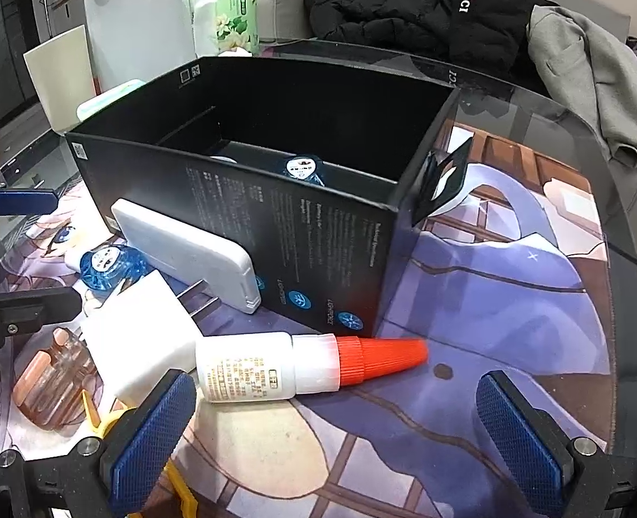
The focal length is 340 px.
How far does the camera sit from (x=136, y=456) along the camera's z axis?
0.07 meters

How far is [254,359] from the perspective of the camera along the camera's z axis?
0.11m

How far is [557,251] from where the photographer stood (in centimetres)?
17.4

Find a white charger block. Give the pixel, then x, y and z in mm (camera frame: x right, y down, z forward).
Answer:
(140, 333), at (-67, 27, 114)

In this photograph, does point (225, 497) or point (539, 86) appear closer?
point (225, 497)

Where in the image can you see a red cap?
(367, 359)

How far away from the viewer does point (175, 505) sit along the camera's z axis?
9.3 centimetres

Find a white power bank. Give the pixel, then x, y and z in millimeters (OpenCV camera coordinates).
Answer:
(187, 250), at (-54, -4, 133)

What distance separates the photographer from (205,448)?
109 mm

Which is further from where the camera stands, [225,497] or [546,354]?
[546,354]

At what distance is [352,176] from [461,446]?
6.57 inches

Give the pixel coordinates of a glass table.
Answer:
(594, 172)

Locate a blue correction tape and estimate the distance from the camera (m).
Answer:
(112, 264), 0.150 m

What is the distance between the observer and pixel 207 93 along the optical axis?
8.75 inches

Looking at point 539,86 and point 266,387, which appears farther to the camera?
point 539,86

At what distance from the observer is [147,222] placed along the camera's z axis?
0.14m

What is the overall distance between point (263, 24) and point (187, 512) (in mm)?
995

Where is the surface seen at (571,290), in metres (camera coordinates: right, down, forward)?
(0.142, 0.016, 0.154)

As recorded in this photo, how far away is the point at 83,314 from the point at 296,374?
0.12 metres

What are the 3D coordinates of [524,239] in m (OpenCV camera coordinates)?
(0.125, -0.013, 0.180)

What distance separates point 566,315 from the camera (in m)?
0.14

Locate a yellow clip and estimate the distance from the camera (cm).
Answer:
(184, 501), 9.2 cm

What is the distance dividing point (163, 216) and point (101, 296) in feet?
0.20
